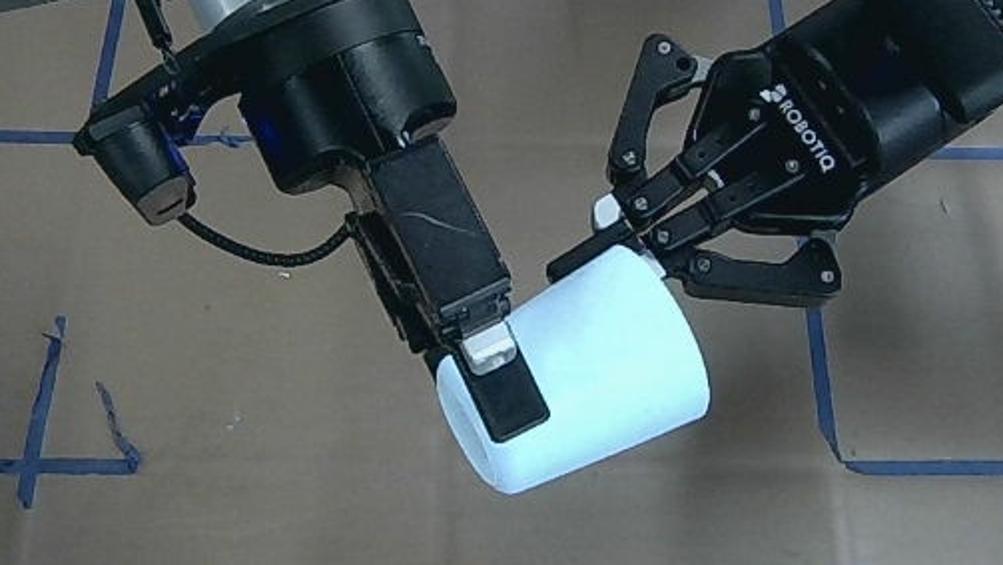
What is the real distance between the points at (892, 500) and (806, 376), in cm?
9.5
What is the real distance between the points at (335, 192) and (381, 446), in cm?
19.0
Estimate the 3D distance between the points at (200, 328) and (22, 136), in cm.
19.8
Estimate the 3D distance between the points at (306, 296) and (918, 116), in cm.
48.5
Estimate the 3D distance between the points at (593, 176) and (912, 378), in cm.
25.3
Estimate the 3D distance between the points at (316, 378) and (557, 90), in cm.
27.7
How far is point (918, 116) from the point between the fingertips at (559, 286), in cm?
15.4
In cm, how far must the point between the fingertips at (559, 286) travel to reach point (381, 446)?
34.6
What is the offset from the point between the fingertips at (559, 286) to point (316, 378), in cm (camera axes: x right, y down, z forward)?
-15.3, 6.4, 32.7
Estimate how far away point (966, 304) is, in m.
0.93
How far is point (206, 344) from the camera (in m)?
0.89
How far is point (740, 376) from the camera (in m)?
0.89
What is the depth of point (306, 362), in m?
0.88
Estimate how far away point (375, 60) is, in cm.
49.7
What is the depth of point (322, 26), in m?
0.49
